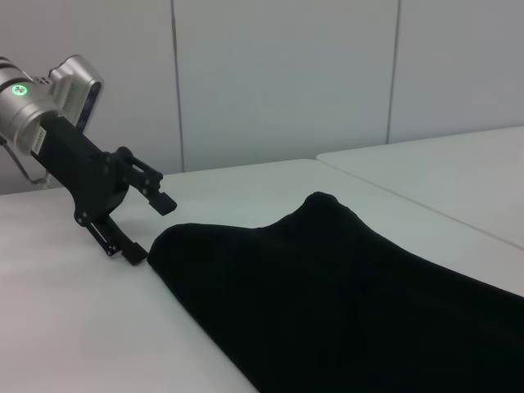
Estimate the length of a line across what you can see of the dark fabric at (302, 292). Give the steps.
True size ~ 27.5 cm
Endpoints: (174, 293), (505, 291)
Size in the image = sqrt((505 - 174)**2 + (293 - 291)**2) = 331 px
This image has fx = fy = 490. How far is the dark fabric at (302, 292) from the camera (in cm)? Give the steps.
Depth = focal length * true size / size in the image = 490 * 27.5 / 331 = 40.7 cm
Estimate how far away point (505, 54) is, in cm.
100.0
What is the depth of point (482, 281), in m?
0.44
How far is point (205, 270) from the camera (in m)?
0.45
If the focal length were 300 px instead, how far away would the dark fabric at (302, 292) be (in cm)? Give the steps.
Depth = focal length * true size / size in the image = 300 * 27.5 / 331 = 24.9 cm
